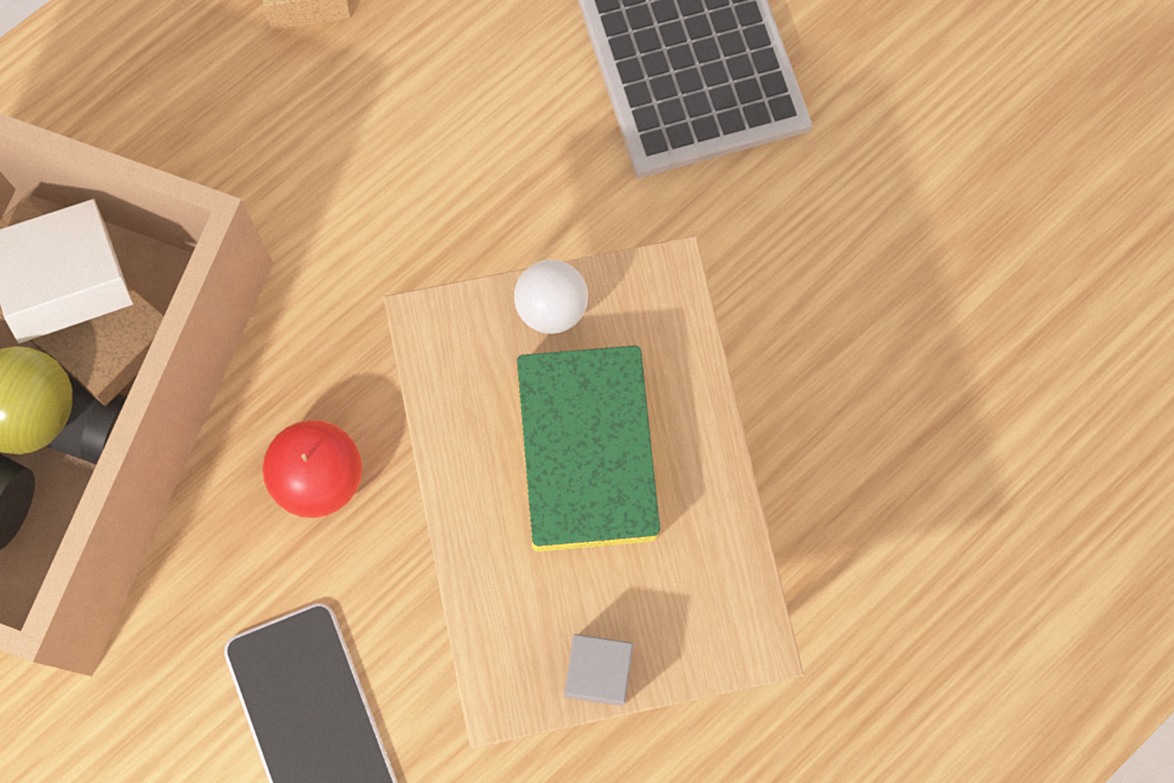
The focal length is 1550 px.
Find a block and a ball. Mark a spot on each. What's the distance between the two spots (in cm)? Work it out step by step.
Block: at (598, 669), depth ~ 83.6 cm
Ball: at (550, 296), depth ~ 87.8 cm
Gap in the image plane ~ 20.6 cm
Depth gap = 87.8 - 83.6 = 4.2 cm
Straight-line distance = sqrt(gap in the image plane**2 + depth gap**2) = sqrt(20.6**2 + 4.2**2) = 21.0 cm
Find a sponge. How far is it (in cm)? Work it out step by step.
Location: (587, 448)
Edge pixels: (580, 349), (596, 545)
Apparent size = sqrt((596 - 580)**2 + (545 - 349)**2) = 197 px
Physical size ~ 11.3 cm
Distance = focal length * physical size / apparent size = 1550 * 11.3 / 197 = 88.9 cm
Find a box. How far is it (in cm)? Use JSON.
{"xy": [59, 271], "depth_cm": 95.5}
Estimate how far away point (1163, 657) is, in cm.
102.0
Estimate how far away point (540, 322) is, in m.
0.886
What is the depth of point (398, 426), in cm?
104.4
